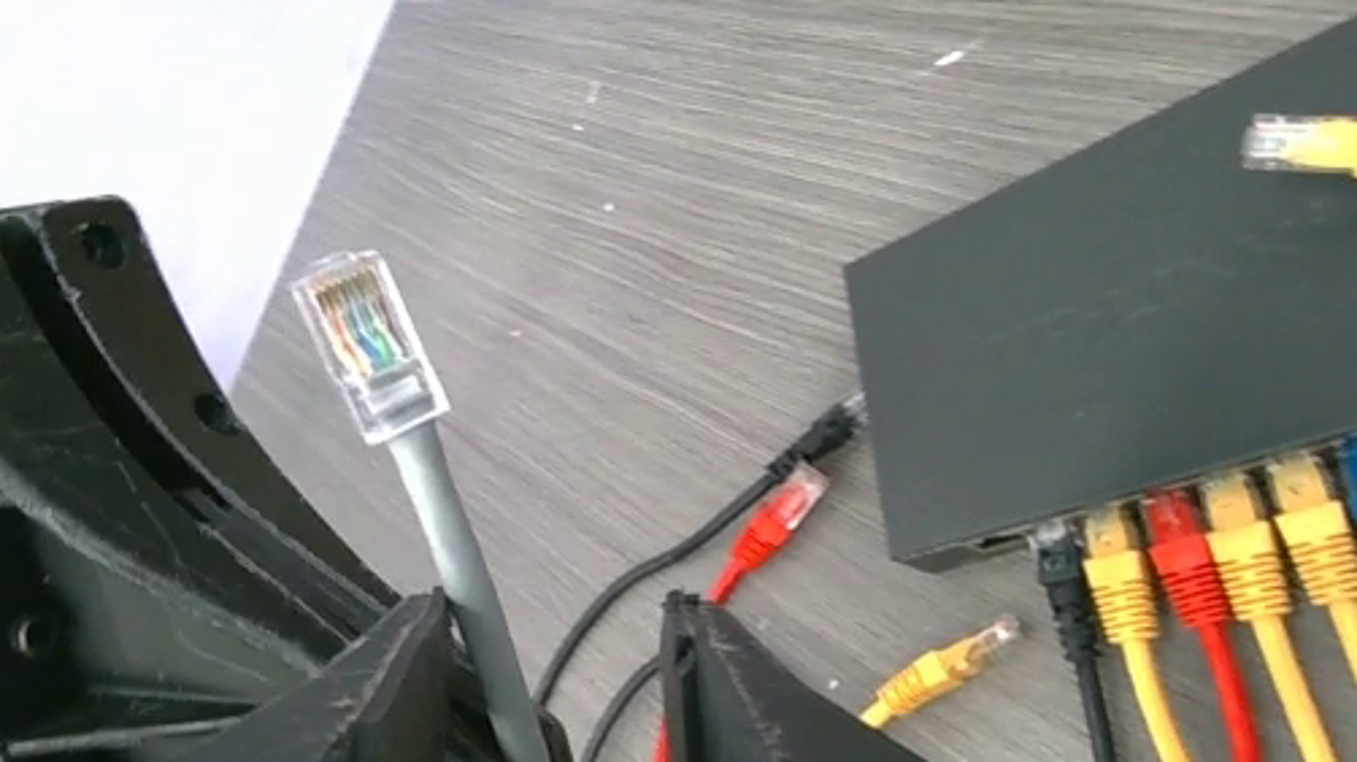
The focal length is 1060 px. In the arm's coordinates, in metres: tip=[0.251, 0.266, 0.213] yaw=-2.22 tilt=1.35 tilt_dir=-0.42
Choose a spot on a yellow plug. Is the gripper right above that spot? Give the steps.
Yellow plug: at (942, 671)
Going straight down, the gripper lands at: (557, 623)
Error right in the picture ≈ -0.032 m (measured parallel to the ground, though from here the point appears right of the landing spot)
Error up in the picture ≈ 0.027 m (measured parallel to the ground, though from here the point appears below the landing spot)
Picture right, in the arm's axes = (cos(yaw), sin(yaw)) = (cos(-2.22), sin(-2.22)) = (-0.605, -0.797)
Picture up, in the arm's axes = (-sin(yaw), cos(yaw)) = (0.797, -0.605)
Move = error right · picture right + error up · picture up = -0.032 · (-0.605, -0.797) + 0.027 · (0.797, -0.605) = (0.041, 0.009) m
New position = tip + move = (0.251, 0.266) + (0.041, 0.009) = (0.292, 0.275) m
Length of the move = √(0.041² + 0.009²) = 0.042 m
Lined up (within 0.02 m)? 0.042 ≥ 0.02, so no
